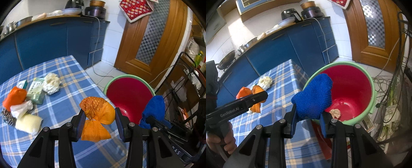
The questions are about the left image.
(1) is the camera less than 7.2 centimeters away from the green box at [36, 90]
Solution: No.
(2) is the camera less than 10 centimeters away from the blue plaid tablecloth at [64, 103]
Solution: No.
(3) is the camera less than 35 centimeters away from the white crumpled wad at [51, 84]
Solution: Yes.
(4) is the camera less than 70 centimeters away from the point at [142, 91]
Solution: Yes.
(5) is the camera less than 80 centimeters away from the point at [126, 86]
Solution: Yes.
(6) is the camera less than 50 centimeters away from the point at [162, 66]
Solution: No.
